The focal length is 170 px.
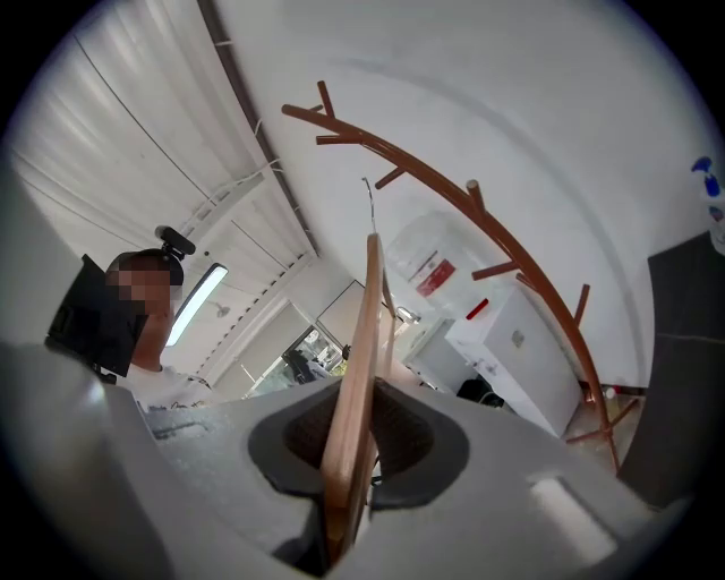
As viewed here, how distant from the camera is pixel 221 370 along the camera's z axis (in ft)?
8.91

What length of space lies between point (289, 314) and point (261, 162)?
253.3 centimetres

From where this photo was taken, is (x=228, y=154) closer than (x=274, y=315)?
Yes

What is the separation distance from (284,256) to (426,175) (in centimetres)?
288.7

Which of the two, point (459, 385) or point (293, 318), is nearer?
point (459, 385)

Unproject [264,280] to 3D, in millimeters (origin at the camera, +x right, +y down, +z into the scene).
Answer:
(-1729, -196, 2704)

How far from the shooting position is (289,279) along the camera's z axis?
3045mm

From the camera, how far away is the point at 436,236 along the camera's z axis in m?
0.60

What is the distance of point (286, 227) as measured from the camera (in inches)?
88.10

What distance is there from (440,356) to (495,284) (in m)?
0.75

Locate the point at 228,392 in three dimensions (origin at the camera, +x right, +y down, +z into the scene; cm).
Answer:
(-285.7, 210.6, 271.6)

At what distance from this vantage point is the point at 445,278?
58.3 centimetres

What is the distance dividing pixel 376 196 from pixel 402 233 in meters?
0.32

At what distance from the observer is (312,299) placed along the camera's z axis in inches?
119.32

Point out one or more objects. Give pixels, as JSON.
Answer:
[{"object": "clothes hanger", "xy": [363, 363]}]

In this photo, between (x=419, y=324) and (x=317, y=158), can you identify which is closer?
(x=317, y=158)

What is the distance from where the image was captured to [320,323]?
264.4 cm

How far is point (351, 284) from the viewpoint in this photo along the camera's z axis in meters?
2.74
